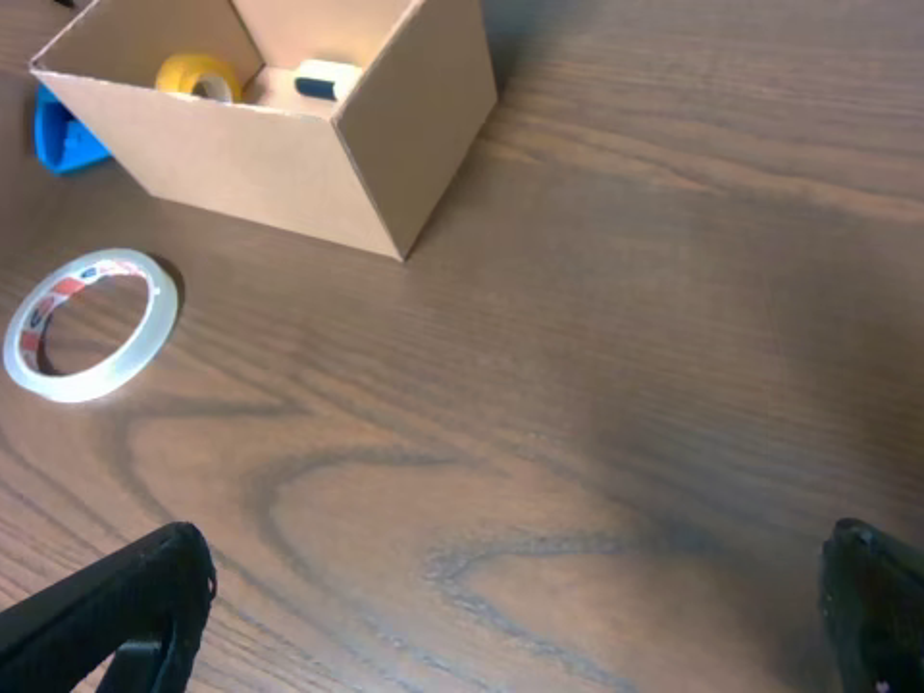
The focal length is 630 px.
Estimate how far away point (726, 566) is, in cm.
24.2
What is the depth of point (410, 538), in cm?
26.7
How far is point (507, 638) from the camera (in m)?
0.24
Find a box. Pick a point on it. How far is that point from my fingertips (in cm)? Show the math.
Where the fingertips would meet: pixel (508, 573), depth ≈ 9.5 cm
Box: pixel (330, 170), depth ≈ 28.9 cm
Ahead = object depth − fingertip depth = 28.9 − 9.5 = 19.4 cm
Right of the fingertips ≈ -8.3 cm
Down from the fingertips ≈ -11.5 cm
Total distance = √(ahead² + right² + down²) = √(19.4² + (-8.3)² + (-11.5)²) = 24.0 cm
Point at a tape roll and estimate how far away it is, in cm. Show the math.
Pixel: (89, 384)
Opposite edges: (28, 388), (154, 261)
Apparent span = √((154 − 28)² + (388 − 261)²) = 179 px
Physical span ≈ 9.2 cm
Distance = focal length × physical span ÷ apparent span = 630 × 9.2 ÷ 179 = 32.4 cm
